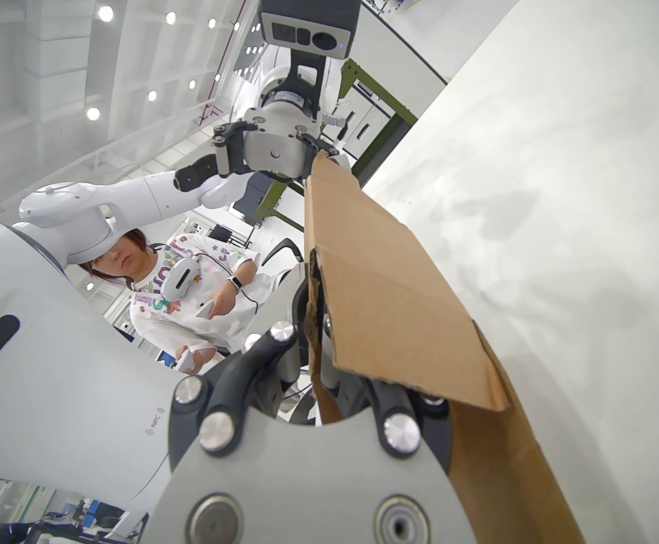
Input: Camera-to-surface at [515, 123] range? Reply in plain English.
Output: The camera is 0.270 meters from the surface at [515, 123].
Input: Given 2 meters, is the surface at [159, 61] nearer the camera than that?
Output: No.
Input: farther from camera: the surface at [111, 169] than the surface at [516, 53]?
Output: Yes.
